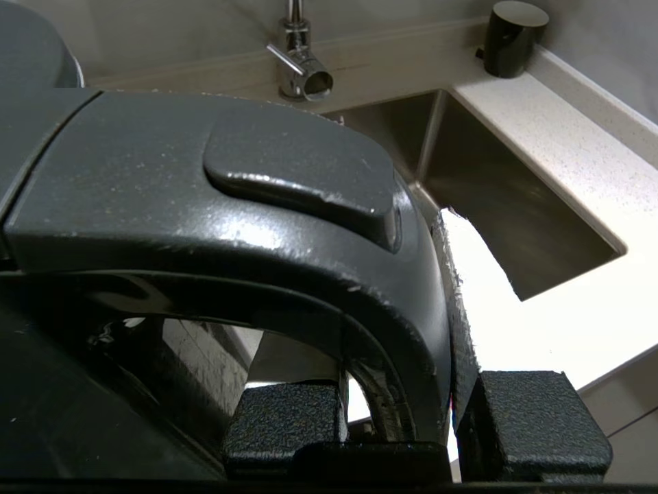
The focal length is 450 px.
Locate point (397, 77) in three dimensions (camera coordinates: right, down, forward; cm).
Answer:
(11.5, -28.2, 73.9)

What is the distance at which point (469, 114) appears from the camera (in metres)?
0.71

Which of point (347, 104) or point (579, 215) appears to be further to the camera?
point (347, 104)

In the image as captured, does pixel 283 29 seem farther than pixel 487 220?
No

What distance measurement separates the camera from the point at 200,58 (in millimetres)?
647

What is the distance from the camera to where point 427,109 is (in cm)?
76.2

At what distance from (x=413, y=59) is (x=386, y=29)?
6.8cm

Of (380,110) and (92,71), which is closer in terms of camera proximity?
(92,71)

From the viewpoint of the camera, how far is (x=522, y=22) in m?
0.69

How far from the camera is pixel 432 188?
2.819 ft

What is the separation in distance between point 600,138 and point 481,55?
26.1 centimetres

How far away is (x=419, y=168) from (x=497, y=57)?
23.1 centimetres

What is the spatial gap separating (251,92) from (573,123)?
19.79 inches

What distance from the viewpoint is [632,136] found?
640 mm

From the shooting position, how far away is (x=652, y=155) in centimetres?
62.3

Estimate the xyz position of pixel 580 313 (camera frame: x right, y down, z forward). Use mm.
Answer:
(266, 71, 456)

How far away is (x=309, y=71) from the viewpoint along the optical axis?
60.7 cm

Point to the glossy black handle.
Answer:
(239, 226)
